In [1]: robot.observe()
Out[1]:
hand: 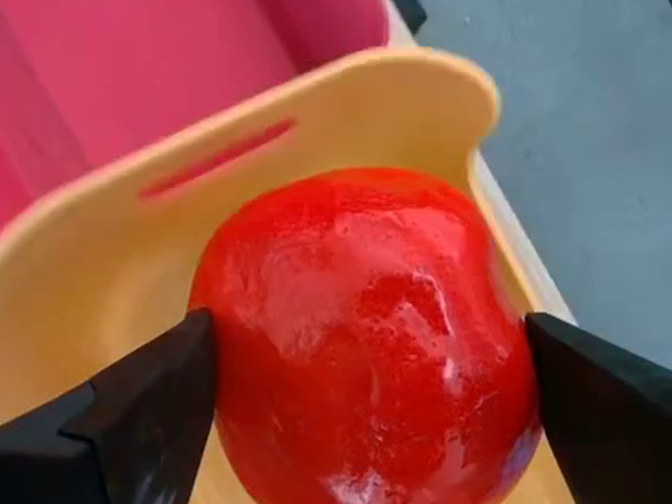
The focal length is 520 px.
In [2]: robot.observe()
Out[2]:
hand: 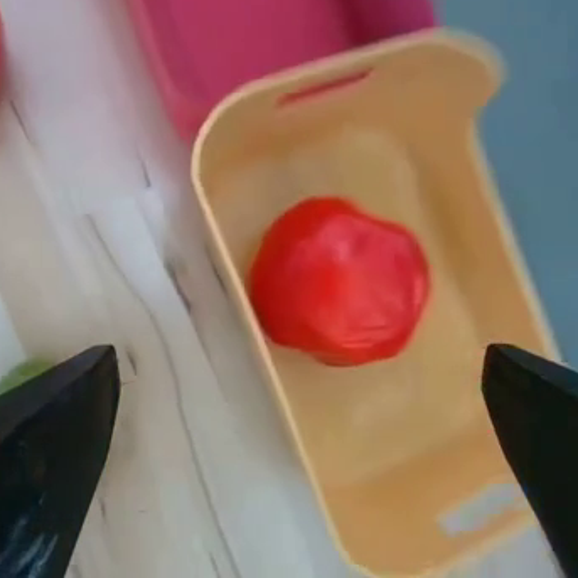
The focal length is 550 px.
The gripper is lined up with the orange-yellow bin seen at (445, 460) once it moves 90 mm to the right and 132 mm down.
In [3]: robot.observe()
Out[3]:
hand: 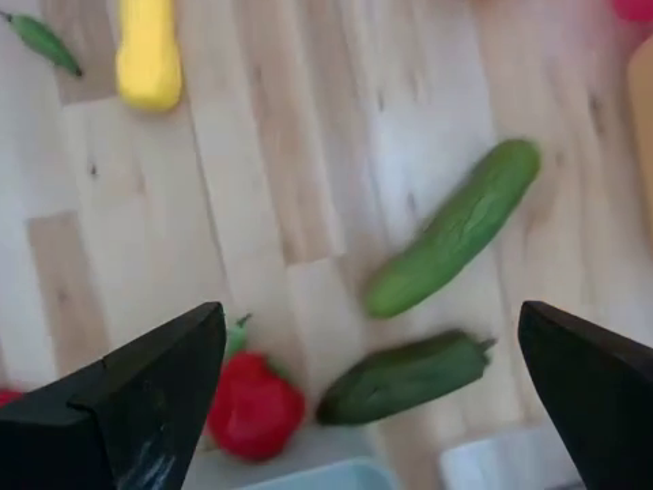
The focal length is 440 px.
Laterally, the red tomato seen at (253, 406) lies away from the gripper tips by 59 mm to the left.
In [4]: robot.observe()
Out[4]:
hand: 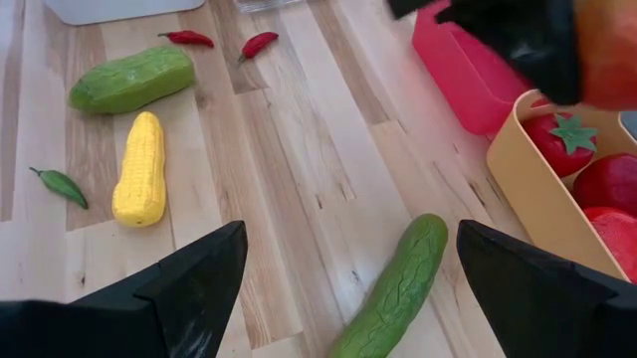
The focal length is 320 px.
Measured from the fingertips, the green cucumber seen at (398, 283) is 161 mm away.
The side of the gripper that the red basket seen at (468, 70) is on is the right.
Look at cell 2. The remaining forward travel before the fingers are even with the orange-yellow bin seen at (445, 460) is 136 mm.
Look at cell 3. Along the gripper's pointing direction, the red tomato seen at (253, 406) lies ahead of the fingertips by 120 mm.
